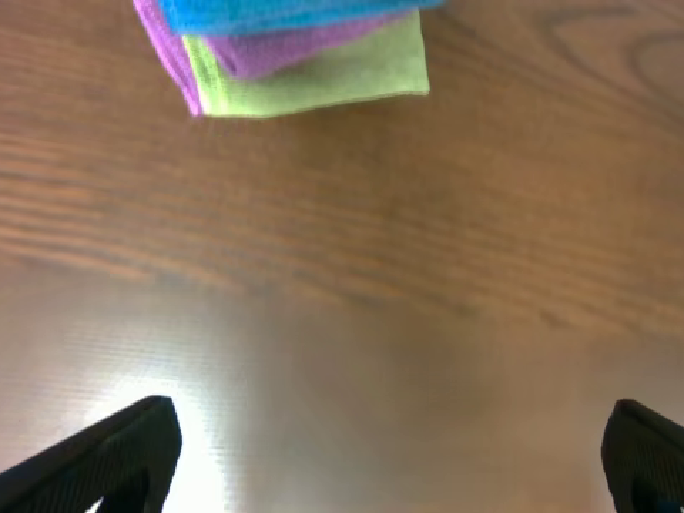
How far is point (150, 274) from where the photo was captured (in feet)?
1.06

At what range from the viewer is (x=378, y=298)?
1.157ft

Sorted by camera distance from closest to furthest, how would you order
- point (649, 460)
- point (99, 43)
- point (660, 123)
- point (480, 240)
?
point (649, 460) < point (99, 43) < point (480, 240) < point (660, 123)

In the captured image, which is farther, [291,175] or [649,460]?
[291,175]

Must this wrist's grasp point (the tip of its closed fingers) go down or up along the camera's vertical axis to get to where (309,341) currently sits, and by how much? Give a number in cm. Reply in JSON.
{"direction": "down", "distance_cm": 2.9}

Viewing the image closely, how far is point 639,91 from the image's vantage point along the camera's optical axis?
386mm

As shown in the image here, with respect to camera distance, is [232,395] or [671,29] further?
[671,29]

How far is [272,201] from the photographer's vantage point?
33.5 cm

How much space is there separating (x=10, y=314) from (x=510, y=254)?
1.162 feet

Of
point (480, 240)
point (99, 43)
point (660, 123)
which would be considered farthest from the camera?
point (660, 123)

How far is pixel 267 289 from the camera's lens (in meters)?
0.34

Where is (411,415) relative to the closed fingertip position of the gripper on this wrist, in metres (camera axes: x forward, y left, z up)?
(0.268, -0.047, -0.092)

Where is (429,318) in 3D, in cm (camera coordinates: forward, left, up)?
(36.1, -7.0, -4.9)

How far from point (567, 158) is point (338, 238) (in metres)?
0.21

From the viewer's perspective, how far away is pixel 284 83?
0.28 meters

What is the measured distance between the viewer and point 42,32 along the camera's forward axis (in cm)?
30.3

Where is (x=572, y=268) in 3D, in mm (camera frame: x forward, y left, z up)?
(383, -199, -10)

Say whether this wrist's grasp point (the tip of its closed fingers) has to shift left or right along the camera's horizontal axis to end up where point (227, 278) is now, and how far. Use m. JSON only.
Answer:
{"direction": "left", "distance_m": 0.087}

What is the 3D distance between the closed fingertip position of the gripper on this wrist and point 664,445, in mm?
51

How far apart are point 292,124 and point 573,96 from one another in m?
0.24

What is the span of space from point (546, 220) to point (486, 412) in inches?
6.66

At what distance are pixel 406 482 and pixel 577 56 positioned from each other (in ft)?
1.25

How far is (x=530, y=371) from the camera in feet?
1.25

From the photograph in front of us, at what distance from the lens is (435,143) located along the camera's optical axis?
355mm

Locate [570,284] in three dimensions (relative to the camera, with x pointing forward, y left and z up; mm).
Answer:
(384, -198, -24)

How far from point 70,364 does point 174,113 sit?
17.8 cm

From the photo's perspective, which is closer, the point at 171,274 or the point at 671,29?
the point at 171,274
